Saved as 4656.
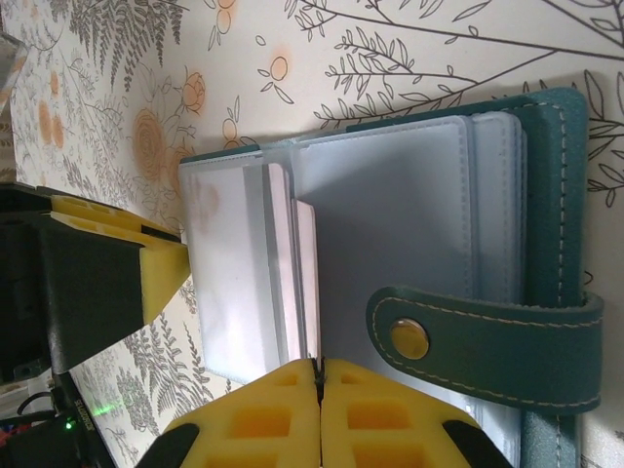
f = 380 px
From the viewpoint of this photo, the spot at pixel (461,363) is 8 cm away.
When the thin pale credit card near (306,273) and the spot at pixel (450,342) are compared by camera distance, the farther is the thin pale credit card near (306,273).
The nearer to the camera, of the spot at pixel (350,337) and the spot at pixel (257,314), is the spot at pixel (350,337).
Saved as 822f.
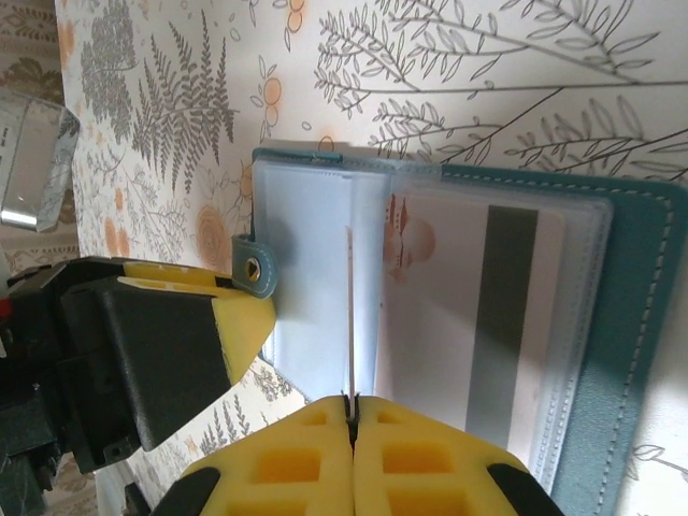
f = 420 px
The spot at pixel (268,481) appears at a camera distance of 7 cm.
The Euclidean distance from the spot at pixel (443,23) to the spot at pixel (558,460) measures 12 cm.
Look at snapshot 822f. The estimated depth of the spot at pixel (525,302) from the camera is 11 cm.
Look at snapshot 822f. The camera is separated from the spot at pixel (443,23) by 12 cm.
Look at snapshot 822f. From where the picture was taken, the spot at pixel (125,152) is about 34 cm away.
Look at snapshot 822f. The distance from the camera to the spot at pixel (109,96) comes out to 34 cm.
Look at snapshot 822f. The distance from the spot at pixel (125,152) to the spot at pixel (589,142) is 34 cm.
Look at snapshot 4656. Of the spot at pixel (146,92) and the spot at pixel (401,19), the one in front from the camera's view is the spot at pixel (401,19).
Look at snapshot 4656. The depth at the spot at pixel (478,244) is 8 cm.
